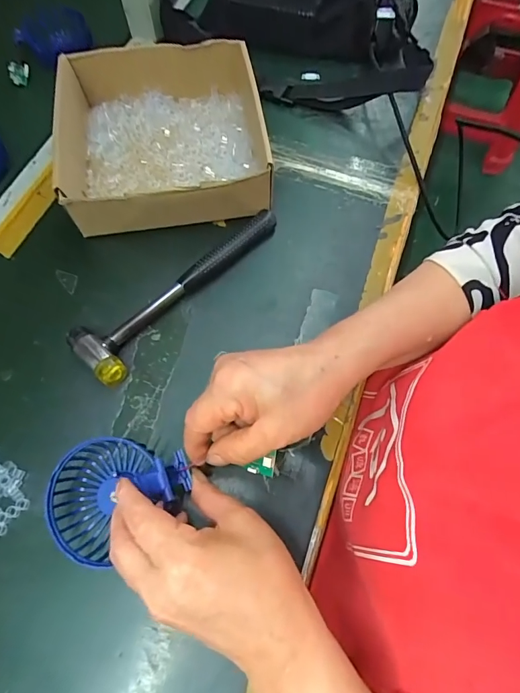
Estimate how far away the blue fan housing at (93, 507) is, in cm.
29.8
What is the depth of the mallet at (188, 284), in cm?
40.0
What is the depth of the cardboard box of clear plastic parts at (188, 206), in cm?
44.5
